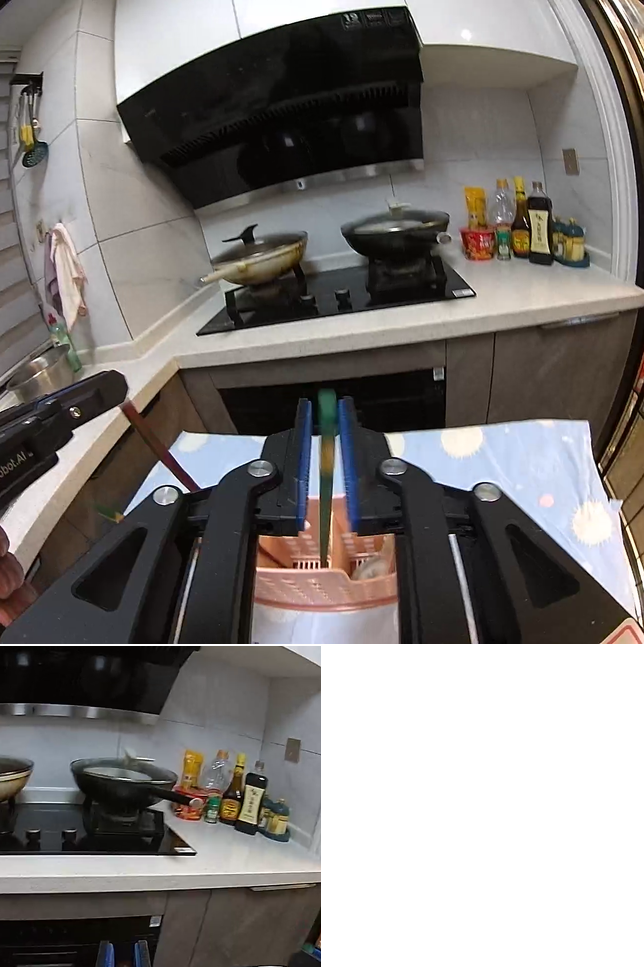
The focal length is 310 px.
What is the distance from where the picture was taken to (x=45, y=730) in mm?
1049

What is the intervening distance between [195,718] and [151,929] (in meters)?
0.852

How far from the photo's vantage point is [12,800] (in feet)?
2.987

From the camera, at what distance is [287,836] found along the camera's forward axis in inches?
44.38

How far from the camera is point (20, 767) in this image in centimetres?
78.8

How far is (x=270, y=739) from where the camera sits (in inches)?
52.25

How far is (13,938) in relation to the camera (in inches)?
23.96

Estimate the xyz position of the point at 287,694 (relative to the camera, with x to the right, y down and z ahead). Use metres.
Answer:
(0.551, -0.502, 1.216)

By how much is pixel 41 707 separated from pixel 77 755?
229mm

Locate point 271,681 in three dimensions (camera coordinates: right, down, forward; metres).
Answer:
(0.518, -0.599, 1.308)

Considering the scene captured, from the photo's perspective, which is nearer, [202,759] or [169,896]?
[169,896]

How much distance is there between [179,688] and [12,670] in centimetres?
62.8

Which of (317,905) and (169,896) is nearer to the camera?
(169,896)

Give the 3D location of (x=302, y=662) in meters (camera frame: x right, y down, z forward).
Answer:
(0.504, -0.526, 0.938)

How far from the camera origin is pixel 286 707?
1.222m

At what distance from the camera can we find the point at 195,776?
1.258 metres

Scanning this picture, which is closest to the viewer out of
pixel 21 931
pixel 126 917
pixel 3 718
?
pixel 21 931

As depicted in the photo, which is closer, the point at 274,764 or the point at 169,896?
the point at 169,896

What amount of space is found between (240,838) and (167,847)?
332 millimetres

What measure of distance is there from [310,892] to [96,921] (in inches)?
27.11

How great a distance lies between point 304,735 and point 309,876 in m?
0.565

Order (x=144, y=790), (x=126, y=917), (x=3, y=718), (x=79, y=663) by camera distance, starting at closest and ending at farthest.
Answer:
(x=126, y=917) < (x=144, y=790) < (x=79, y=663) < (x=3, y=718)

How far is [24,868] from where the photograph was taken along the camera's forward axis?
603mm
